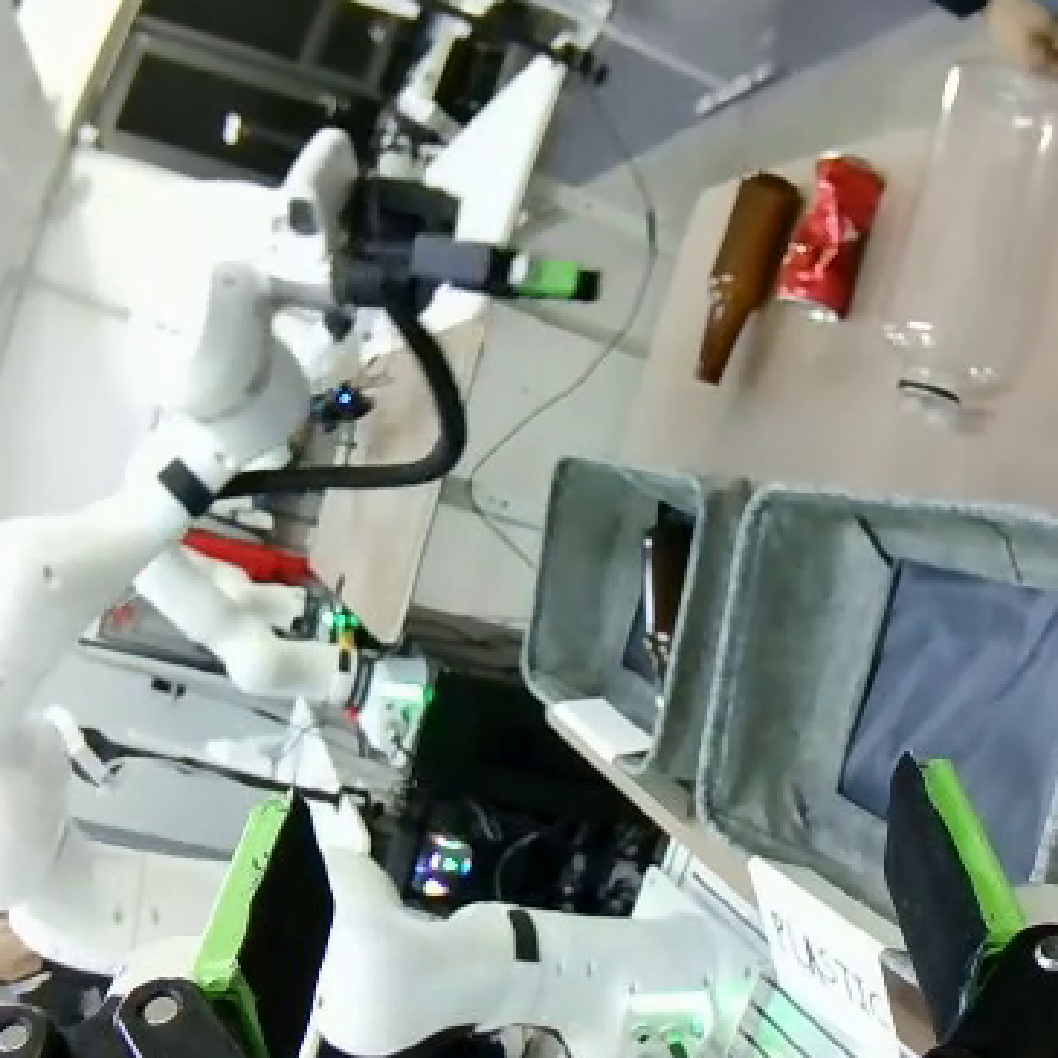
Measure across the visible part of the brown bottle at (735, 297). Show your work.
True size ≈ 19.7 cm
Edges: (708, 380), (776, 176)
Apparent size = √((776 - 708)² + (380 - 176)²) = 215 px
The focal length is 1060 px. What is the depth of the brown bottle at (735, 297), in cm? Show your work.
Distance = focal length · true size / apparent size = 1060 · 19.7 / 215 = 97.1 cm
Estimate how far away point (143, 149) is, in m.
5.22
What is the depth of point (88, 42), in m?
4.73
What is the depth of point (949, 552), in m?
0.60
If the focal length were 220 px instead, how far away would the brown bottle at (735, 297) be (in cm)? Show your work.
Distance = focal length · true size / apparent size = 220 · 19.7 / 215 = 20.2 cm
